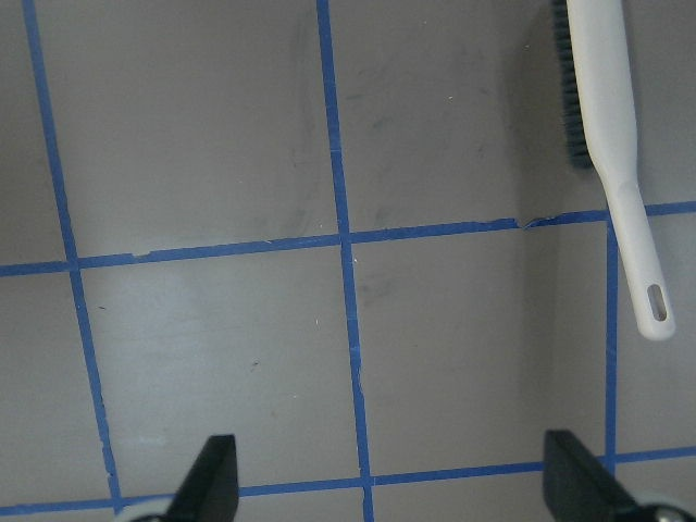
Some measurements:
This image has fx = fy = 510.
Between the surface at (x=312, y=44) and the surface at (x=11, y=35), what's the distance?

roughly 0.249 metres

Give the depth of the surface at (x=350, y=67) relative to the camera.

roughly 0.419 metres

Give me the range from the camera to the surface at (x=101, y=265).

roughly 0.449 metres

how far between the surface at (x=42, y=360) and the surface at (x=350, y=67)

roughly 0.383 metres

what depth is the surface at (x=555, y=407) at

roughly 0.475 metres

I want to know how far the surface at (x=119, y=215) is from the surface at (x=101, y=265).

roughly 0.049 metres

So how far away from us is the surface at (x=119, y=215) in this picture?

roughly 0.441 metres

Compute the depth of the surface at (x=11, y=35) in camera coordinates.

roughly 0.413 metres

